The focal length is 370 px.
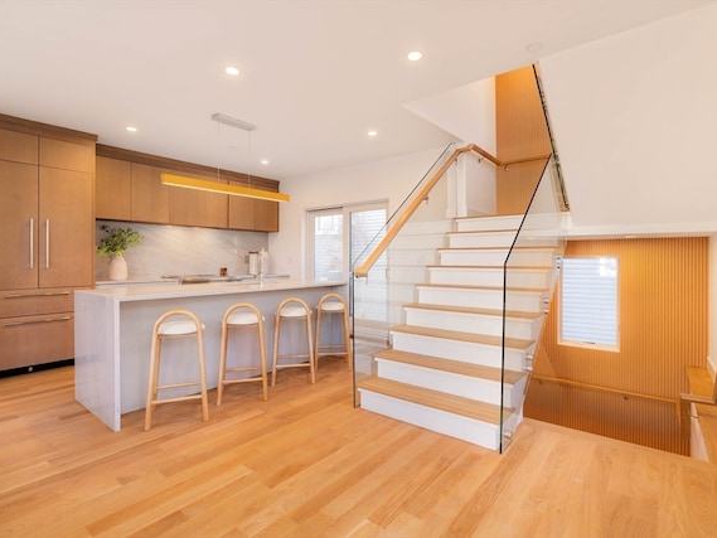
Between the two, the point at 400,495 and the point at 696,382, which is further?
the point at 696,382

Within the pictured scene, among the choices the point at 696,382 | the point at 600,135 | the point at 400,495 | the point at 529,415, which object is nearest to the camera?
the point at 400,495

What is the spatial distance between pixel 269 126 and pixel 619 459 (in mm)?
4277

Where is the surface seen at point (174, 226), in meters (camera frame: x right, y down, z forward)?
(-2.88, -0.67, 5.80)

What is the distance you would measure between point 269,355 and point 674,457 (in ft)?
11.0

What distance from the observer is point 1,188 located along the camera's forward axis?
3.77 m

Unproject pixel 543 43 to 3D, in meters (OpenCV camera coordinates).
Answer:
(1.30, -1.58, 2.60)

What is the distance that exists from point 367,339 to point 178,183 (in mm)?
2349

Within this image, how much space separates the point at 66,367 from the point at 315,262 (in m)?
3.67

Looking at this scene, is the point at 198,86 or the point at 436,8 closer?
the point at 436,8

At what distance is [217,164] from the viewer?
5800 millimetres

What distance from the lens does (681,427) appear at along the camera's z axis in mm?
4453

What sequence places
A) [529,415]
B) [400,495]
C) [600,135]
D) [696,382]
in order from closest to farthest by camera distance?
[400,495] < [600,135] < [696,382] < [529,415]

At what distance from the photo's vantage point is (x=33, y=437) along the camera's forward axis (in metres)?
2.54

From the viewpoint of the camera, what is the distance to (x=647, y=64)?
2530mm

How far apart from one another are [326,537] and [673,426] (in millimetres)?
5084

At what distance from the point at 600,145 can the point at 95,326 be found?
4.40 m

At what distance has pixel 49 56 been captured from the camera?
273 centimetres

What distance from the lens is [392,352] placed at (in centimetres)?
342

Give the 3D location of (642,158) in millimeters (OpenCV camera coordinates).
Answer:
(2381, -931, 3120)

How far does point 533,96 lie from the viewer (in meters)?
5.51

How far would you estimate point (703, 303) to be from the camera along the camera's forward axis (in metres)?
4.46

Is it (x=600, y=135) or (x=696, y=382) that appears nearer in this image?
(x=600, y=135)
